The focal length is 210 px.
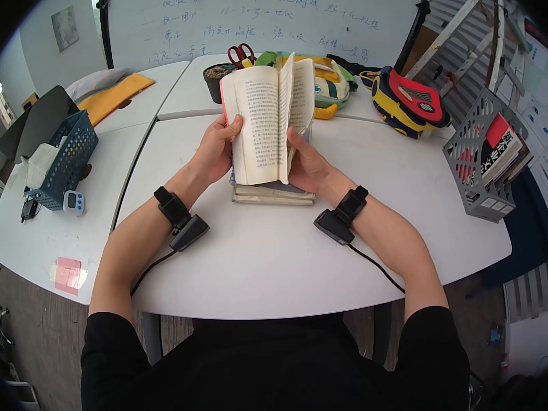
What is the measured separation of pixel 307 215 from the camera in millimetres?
380

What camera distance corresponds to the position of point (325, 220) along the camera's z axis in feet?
1.112

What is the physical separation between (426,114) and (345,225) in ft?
1.483

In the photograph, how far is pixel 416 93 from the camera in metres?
0.527

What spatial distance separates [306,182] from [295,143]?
9.6 centimetres

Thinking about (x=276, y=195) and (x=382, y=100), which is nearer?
(x=276, y=195)

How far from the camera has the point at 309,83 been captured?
0.283 meters

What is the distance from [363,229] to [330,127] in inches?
12.17

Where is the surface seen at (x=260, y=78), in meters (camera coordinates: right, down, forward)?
(-0.023, -0.216, 0.312)

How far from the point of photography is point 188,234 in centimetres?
31.8

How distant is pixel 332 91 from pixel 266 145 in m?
0.393

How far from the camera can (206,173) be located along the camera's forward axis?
12.92 inches

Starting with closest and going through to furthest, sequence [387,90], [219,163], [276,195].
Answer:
[219,163], [276,195], [387,90]

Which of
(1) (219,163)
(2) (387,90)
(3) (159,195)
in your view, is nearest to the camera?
(3) (159,195)

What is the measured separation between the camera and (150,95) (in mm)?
566

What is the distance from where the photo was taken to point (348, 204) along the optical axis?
32.5cm

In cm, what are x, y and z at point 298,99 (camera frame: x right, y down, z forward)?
(3.9, -17.2, 30.9)

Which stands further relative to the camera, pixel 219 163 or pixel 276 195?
pixel 276 195

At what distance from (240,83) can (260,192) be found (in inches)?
7.86

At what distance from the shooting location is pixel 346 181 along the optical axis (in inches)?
13.24

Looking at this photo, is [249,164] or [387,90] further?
[387,90]

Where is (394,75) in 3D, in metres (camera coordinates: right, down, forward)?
(0.401, -0.442, 0.522)

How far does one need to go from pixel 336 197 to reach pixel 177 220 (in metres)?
0.263
